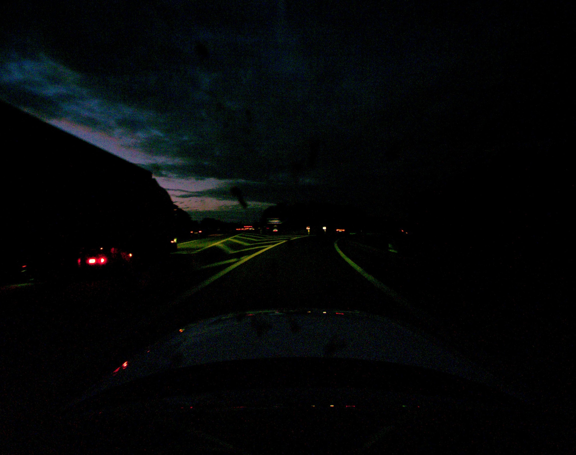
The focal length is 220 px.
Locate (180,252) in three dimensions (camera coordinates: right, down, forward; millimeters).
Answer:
(-6787, 1597, 13152)

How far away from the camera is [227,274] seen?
6.71 m

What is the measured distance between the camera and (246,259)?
31.8 feet

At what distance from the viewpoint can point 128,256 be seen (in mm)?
8057

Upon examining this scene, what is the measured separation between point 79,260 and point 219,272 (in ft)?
11.8

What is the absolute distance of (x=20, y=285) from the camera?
16.8 feet

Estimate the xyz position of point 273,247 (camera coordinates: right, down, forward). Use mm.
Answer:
(-1238, 1447, 14651)

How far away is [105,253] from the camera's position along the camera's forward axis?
704 cm

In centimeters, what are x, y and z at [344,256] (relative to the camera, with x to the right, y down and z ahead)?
(277, 156, 1143)

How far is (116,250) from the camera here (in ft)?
24.6

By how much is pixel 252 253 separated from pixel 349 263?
17.4 ft

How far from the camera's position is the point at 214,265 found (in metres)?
8.34

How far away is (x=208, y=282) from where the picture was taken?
5806mm

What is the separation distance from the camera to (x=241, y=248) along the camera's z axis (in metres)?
13.8
